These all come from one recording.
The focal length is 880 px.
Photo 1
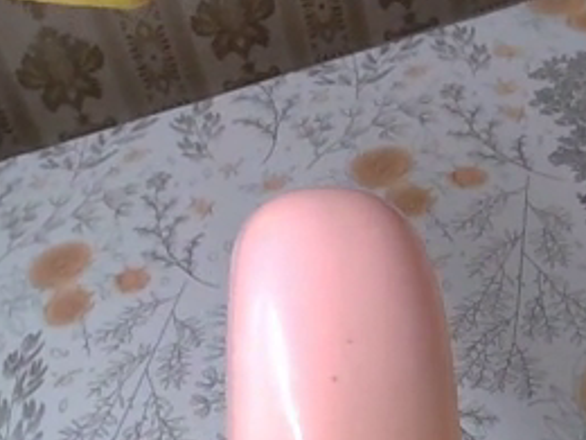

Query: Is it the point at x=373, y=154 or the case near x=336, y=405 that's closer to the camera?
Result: The case near x=336, y=405, it seems.
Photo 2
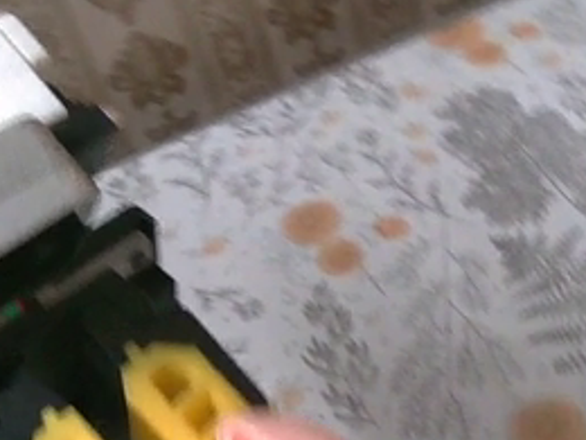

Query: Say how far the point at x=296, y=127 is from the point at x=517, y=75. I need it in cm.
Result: My estimate is 16.8 centimetres.
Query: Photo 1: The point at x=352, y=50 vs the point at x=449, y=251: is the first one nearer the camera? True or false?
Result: false
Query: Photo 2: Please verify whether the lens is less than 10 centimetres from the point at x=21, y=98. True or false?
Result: false
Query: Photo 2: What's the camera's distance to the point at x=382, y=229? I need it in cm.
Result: 56.7 centimetres or so.
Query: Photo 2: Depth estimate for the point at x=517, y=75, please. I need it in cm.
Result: Looks like 64.3 centimetres.
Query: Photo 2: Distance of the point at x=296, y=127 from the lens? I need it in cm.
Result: The depth is 66.2 centimetres.
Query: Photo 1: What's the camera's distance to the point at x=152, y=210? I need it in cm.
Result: Depth: 55.9 centimetres.
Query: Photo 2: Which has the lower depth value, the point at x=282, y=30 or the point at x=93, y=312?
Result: The point at x=93, y=312 is the nearer one.
